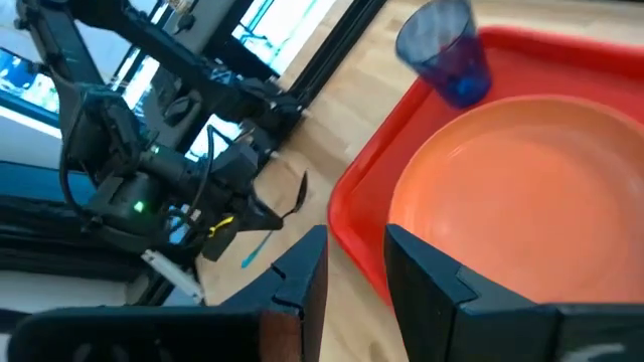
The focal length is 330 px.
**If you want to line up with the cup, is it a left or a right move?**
Right

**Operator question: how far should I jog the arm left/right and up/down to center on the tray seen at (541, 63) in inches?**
Right 9.6 inches, then up 2.0 inches

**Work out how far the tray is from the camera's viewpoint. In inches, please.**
15.1 inches

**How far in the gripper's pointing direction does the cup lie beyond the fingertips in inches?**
13.3 inches

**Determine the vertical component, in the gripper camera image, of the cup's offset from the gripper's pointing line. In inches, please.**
Up 3.2 inches

